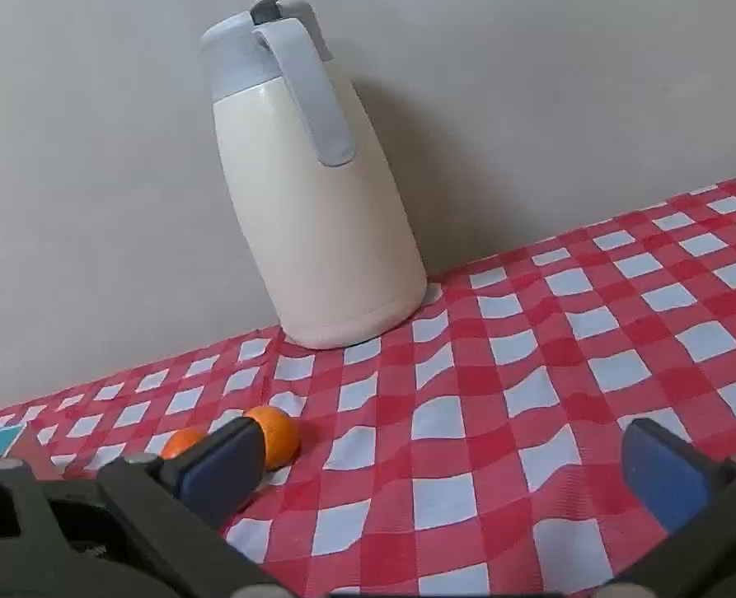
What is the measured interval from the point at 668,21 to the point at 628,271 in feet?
0.89

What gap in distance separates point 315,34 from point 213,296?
0.30 m

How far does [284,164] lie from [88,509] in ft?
1.22

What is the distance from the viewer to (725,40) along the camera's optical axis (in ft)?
1.62

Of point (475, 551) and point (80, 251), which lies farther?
point (80, 251)

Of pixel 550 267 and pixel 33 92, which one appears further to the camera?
pixel 33 92

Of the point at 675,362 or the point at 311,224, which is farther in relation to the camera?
the point at 311,224

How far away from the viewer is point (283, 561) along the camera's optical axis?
0.28 meters

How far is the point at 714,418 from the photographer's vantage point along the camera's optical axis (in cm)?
25.8

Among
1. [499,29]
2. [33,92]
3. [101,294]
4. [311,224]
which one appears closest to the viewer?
[311,224]

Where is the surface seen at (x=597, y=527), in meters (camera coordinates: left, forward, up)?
(-0.091, 0.227, -0.095)

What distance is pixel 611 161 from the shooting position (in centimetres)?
54.8

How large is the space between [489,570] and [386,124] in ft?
1.38

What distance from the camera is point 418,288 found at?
0.49 meters

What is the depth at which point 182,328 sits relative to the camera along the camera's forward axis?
25.17 inches

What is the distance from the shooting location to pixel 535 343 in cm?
38.2

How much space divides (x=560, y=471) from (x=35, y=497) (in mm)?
228

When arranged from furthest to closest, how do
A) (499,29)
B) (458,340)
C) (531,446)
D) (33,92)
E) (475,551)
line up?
(33,92), (499,29), (458,340), (531,446), (475,551)

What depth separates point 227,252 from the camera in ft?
1.99

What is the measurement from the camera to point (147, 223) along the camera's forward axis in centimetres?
60.0

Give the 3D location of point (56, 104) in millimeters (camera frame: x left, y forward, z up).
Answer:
(330, 559, 197)

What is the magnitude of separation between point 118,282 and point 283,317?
241 mm

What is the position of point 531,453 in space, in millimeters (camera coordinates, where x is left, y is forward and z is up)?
(-79, 287, -76)
